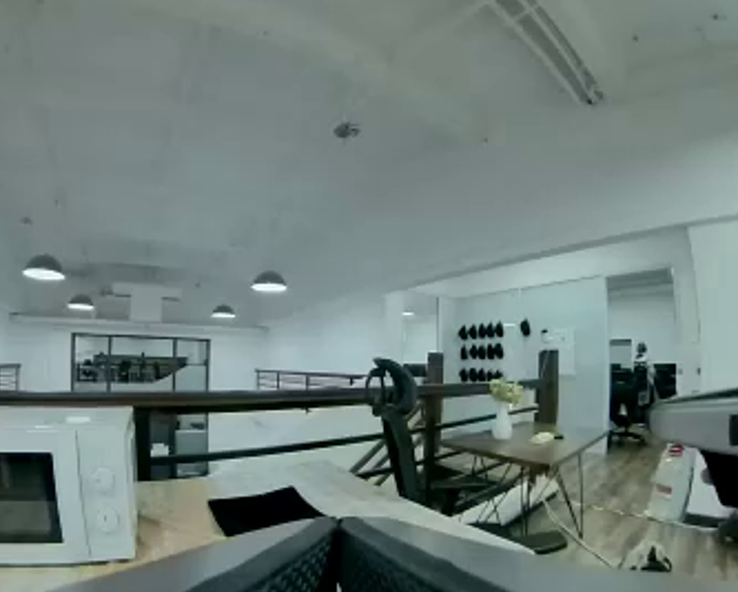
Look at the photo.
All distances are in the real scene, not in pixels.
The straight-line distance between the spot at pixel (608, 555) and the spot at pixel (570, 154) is 3.18 m.
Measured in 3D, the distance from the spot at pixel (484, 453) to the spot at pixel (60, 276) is 4.40 m.
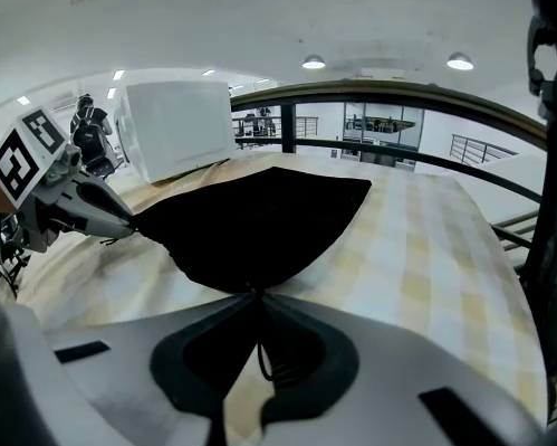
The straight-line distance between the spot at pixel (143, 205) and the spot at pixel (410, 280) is 0.42 m.
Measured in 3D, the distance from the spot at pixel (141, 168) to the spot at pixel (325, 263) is 0.47 m.
